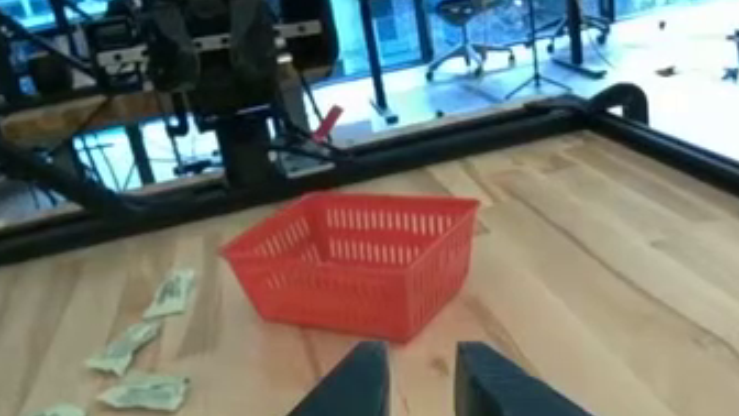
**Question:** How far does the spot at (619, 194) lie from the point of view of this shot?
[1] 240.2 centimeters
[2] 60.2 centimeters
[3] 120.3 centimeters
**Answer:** [2]

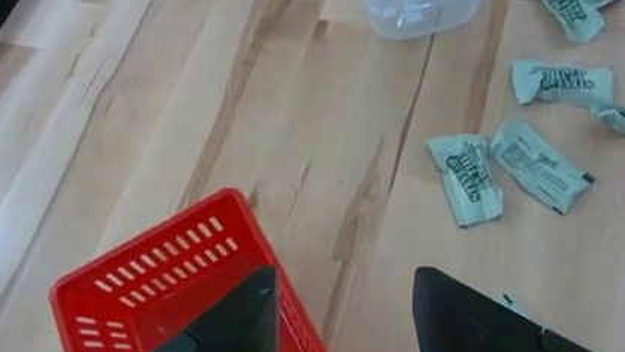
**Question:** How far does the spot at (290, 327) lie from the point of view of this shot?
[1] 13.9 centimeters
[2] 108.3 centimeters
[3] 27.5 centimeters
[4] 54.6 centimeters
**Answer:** [3]

